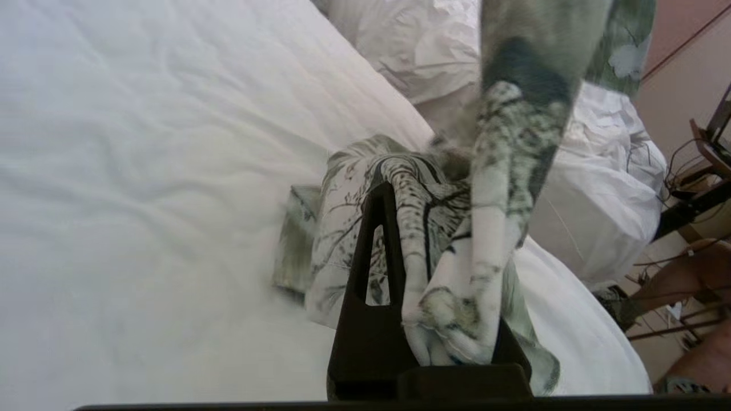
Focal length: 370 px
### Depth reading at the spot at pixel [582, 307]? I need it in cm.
roughly 52.1 cm

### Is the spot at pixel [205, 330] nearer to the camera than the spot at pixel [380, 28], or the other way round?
the spot at pixel [205, 330]

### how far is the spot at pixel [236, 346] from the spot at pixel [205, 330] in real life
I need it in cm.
roughly 2.8 cm

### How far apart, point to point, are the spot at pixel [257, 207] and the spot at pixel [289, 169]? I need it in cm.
roughly 6.5 cm

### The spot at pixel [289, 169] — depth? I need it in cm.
roughly 43.0 cm

